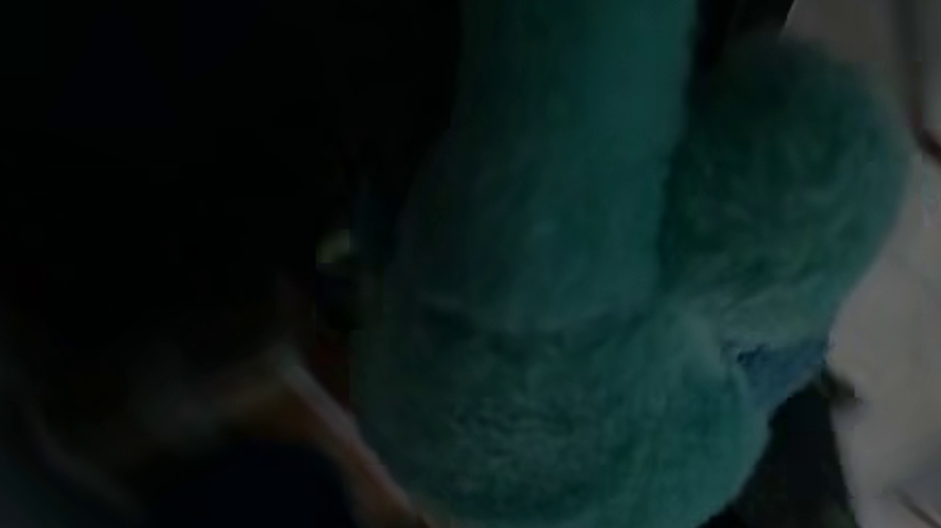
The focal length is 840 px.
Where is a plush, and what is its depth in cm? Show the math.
Pixel: (645, 200)
Endpoints: (429, 161), (870, 259)
Size in the image = √((870 − 429)² + (259 − 161)²) = 452 px
Actual size ≈ 3.9 cm
Distance = focal length × actual size ÷ size in the image = 840 × 3.9 ÷ 452 = 7.2 cm
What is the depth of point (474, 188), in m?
0.07
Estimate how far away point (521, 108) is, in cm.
6.5
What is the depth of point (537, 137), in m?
0.06
